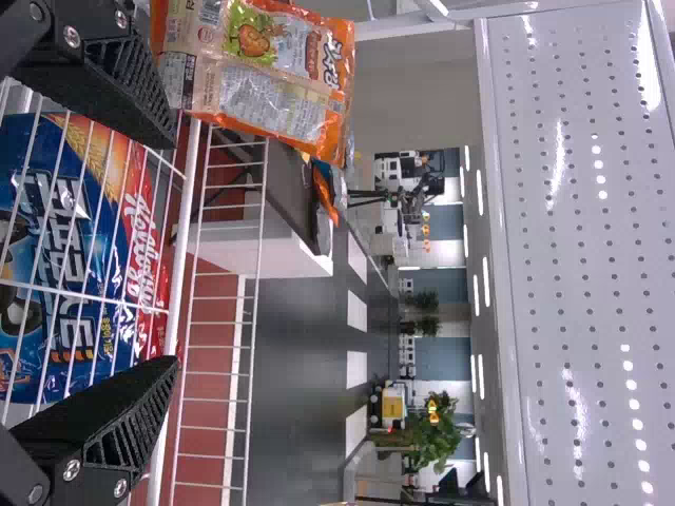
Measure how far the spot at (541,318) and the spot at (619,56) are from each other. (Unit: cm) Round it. ~29 cm
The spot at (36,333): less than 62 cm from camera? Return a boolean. True
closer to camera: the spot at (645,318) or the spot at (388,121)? The spot at (645,318)
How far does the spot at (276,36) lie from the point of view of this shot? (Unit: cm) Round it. ~43 cm
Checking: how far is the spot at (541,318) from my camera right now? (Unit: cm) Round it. ~38 cm
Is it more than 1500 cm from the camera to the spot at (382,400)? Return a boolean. False
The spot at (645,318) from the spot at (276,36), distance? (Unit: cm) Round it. ~44 cm
